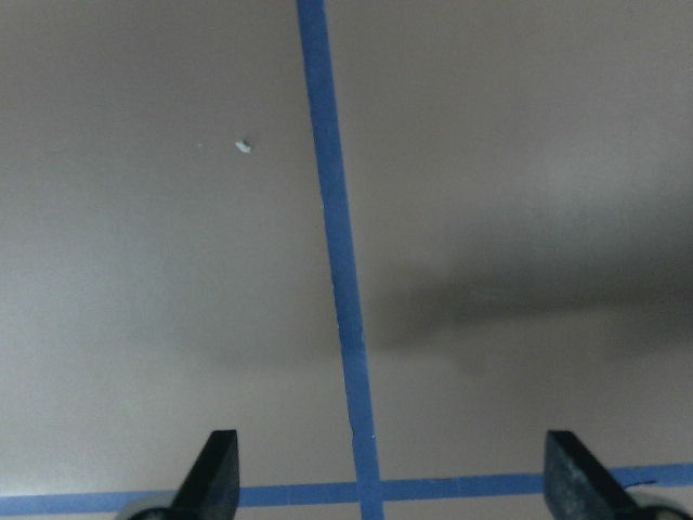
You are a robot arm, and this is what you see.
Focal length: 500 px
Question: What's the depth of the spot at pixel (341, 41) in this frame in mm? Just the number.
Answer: 178

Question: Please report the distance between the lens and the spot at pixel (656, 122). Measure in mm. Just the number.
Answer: 176

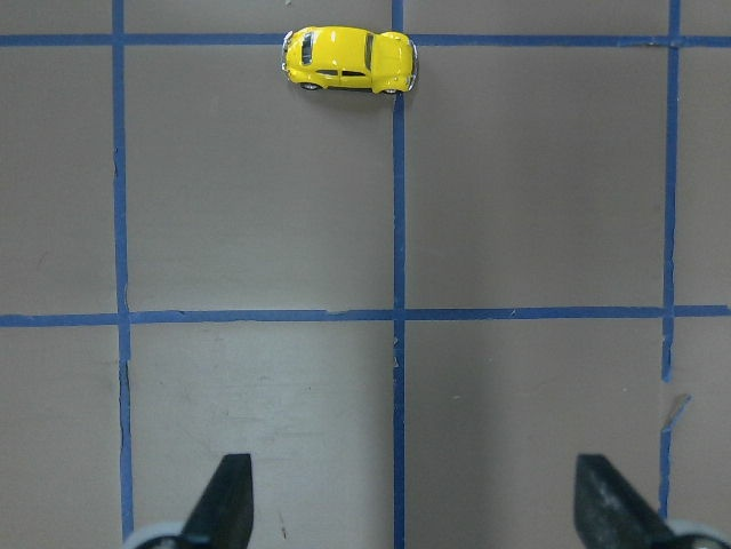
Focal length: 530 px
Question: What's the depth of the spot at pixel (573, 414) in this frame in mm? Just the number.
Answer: 474

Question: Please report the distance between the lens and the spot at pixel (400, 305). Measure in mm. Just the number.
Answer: 467

